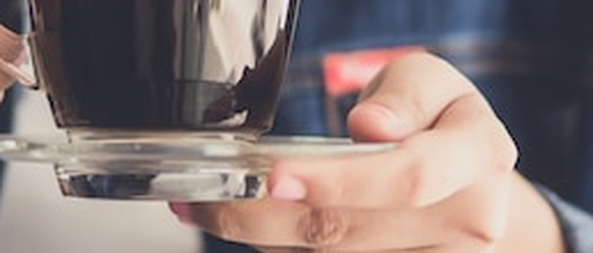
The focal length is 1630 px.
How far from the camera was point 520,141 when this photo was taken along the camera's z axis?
3.53 ft

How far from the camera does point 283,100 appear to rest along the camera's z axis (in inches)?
40.6

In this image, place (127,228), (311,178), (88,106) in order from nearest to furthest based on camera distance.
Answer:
(311,178) → (88,106) → (127,228)

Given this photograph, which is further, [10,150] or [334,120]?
[334,120]

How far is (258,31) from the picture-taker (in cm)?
69

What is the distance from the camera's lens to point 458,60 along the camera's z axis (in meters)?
1.07

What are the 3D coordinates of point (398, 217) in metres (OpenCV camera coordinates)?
(0.04, 0.04, 0.65)

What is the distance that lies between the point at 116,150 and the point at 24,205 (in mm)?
429

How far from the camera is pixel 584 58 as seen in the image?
1.08 m

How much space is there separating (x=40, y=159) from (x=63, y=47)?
0.10 m

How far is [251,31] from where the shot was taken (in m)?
0.68

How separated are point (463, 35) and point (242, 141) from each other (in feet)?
1.32

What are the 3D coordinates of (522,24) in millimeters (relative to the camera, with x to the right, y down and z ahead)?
(150, -68, 1096)

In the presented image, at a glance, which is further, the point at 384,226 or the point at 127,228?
the point at 127,228

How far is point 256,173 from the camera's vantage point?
617 mm

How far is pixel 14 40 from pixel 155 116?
67 mm

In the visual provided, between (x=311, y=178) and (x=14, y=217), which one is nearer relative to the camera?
(x=311, y=178)

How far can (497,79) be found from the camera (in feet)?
3.55

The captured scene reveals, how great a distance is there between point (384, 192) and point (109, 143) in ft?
0.43

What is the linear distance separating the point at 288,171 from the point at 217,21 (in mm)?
123

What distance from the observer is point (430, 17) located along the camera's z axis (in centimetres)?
107

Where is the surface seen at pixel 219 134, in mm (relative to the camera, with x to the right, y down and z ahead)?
(-33, 3, 698)

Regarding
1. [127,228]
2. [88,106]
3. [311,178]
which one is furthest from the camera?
[127,228]
